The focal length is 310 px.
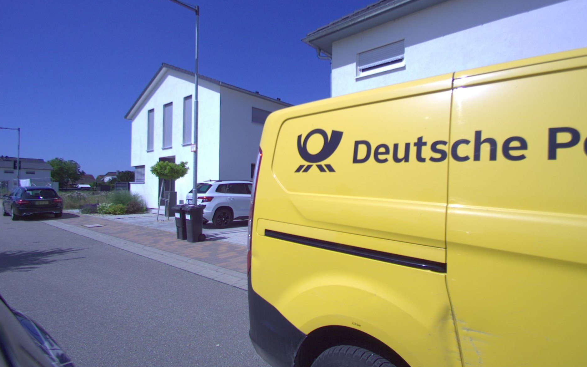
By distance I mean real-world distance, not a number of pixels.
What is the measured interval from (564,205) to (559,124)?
32 centimetres

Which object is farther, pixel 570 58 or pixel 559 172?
pixel 570 58

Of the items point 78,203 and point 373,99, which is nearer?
point 373,99

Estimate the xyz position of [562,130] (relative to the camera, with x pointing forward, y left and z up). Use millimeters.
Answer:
(1141, -970, 186)

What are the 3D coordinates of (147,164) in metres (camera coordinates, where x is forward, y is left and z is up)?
(17.46, 8.27, 1.03)

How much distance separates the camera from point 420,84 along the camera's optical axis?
1.32 m

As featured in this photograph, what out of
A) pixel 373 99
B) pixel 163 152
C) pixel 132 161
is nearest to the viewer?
pixel 373 99

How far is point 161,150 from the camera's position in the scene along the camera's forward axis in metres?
16.5

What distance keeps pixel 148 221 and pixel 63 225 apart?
306 cm

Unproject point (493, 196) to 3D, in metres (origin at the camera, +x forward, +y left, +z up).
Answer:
(1.24, -0.78, -0.05)

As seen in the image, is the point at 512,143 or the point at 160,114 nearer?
the point at 512,143

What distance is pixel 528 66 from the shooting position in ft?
4.08

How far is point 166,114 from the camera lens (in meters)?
16.5

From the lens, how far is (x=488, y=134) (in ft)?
3.66

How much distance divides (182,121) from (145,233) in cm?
710

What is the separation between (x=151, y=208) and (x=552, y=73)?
18211 mm

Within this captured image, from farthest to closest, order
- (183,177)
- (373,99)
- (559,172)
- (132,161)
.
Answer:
1. (132,161)
2. (183,177)
3. (373,99)
4. (559,172)

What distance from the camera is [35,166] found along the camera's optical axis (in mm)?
78201

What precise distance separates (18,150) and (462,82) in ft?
120

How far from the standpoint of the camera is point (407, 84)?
4.52ft

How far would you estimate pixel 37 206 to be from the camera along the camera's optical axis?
13269 mm

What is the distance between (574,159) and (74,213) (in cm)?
1993

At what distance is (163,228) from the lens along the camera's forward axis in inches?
418
